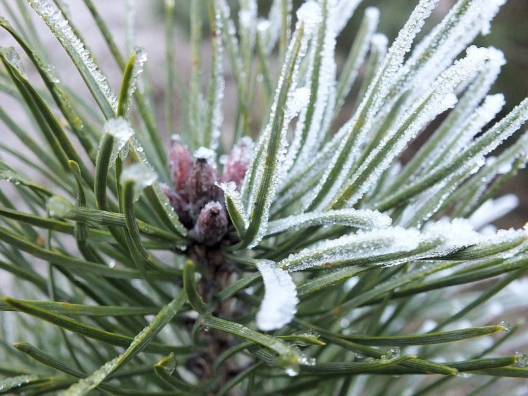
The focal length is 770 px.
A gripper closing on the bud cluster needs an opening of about 1.0 cm.
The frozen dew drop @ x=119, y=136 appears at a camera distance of 7.5 cm.
